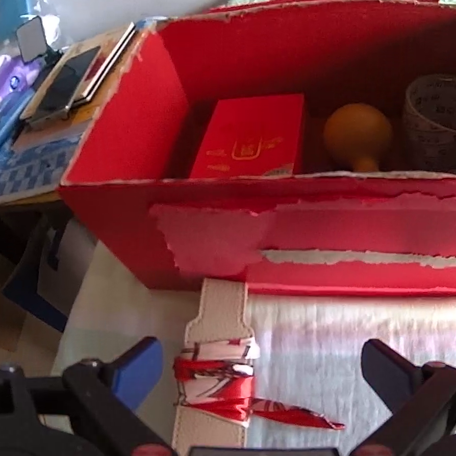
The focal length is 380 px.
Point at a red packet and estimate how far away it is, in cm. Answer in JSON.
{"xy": [251, 136], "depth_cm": 30.2}
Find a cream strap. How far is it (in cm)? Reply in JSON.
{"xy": [214, 340], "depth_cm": 23.2}
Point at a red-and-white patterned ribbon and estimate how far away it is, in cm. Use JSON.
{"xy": [218, 382], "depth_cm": 22.2}
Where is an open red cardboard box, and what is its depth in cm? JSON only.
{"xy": [354, 229], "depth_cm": 18.9}
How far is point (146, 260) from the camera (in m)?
0.253
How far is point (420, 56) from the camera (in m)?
0.280
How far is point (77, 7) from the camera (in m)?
0.634
